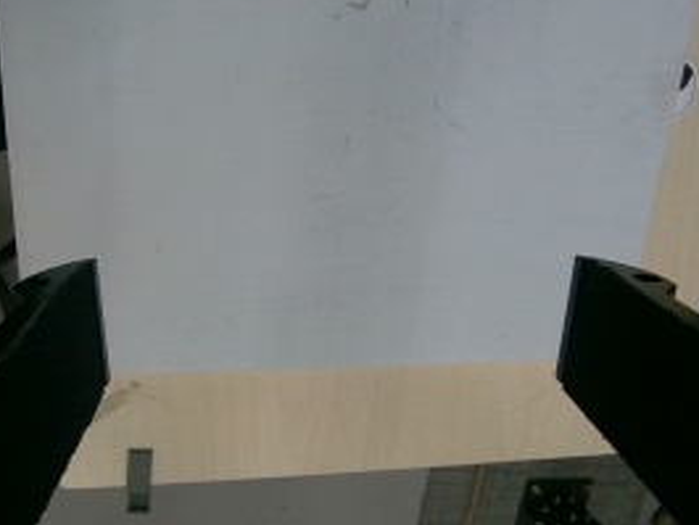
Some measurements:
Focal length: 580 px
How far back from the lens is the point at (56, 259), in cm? Maybe 39.3 centimetres.
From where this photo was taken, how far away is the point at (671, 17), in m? The point at (671, 17) sits about 0.456 metres away.
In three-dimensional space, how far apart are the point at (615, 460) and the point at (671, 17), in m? It comes to 1.296 metres.
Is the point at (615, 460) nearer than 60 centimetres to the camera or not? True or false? false
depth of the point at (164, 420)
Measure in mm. 474 millimetres from the camera.
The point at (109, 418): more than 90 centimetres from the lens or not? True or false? false
